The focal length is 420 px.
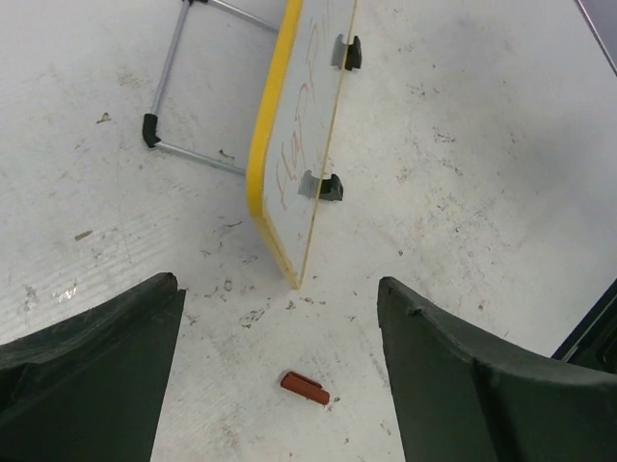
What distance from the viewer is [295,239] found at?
0.260 meters

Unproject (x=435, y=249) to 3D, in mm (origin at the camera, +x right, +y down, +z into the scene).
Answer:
(126, 19, 421)

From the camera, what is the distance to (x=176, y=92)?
1.119 ft

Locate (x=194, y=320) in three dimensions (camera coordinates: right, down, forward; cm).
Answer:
(-8.7, 6.8, 31.3)

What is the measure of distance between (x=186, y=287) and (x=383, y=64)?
30.2cm

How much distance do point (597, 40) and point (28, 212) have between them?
78.4cm

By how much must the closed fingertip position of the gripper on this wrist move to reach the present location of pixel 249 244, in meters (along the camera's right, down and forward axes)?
(-0.037, -0.007, 0.194)

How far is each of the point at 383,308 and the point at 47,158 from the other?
0.273 meters

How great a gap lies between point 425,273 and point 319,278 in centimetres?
11.4

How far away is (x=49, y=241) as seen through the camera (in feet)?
0.927

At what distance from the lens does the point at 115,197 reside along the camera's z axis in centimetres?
30.6

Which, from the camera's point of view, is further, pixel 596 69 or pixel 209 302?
pixel 596 69

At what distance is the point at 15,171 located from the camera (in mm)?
281

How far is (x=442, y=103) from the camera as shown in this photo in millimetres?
463

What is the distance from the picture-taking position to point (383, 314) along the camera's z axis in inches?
5.47

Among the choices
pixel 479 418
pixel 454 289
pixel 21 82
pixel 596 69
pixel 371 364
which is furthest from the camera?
pixel 596 69

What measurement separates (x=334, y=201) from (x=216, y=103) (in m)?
0.134

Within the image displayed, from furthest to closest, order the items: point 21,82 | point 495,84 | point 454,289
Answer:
1. point 495,84
2. point 454,289
3. point 21,82

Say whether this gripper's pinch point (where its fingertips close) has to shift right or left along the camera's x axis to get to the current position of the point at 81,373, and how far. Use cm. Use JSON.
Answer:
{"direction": "left", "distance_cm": 3.3}

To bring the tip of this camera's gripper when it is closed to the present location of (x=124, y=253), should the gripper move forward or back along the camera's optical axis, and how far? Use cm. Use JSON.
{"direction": "forward", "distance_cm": 15.2}

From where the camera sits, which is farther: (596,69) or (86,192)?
(596,69)

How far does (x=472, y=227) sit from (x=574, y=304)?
6.52 inches

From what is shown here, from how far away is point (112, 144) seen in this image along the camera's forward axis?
1.024 ft

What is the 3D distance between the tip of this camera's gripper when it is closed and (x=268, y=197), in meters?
0.031

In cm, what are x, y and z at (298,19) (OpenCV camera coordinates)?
(-0.4, -7.6, 14.9)

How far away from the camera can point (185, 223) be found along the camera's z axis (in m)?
0.324
